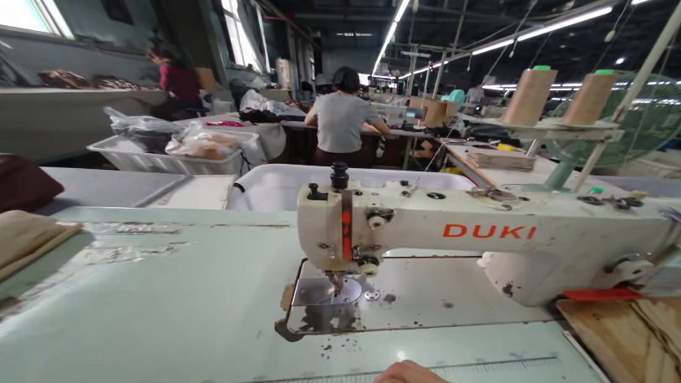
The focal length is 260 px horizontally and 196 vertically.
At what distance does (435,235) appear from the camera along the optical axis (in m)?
0.26

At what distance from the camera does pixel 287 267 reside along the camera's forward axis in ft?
1.43

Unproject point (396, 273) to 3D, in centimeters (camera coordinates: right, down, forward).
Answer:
(9.4, 18.5, 41.2)

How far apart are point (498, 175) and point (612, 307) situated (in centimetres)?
102.4

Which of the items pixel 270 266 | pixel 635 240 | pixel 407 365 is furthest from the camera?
pixel 270 266

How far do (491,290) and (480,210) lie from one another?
242 mm

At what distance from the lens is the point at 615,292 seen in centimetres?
27.8

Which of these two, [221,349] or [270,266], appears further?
[270,266]

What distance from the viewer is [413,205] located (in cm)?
26.0

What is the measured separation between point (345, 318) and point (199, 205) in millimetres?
604

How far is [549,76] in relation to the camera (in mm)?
398

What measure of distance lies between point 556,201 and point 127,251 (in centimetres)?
66.8

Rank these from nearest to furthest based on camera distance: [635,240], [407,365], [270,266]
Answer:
[407,365] → [635,240] → [270,266]

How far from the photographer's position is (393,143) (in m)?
2.31

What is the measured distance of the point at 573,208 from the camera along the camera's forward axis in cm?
25.4

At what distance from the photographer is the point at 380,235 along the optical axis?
26.6 cm

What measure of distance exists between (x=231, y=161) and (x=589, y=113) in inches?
57.09

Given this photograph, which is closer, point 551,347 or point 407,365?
point 407,365

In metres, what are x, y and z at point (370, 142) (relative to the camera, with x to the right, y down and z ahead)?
(0.270, -0.541, 2.345)

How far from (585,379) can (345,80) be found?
1.96 m

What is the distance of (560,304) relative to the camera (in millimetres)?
295

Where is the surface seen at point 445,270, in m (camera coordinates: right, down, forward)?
(0.186, 0.185, 0.416)

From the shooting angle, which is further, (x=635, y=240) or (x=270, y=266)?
(x=270, y=266)
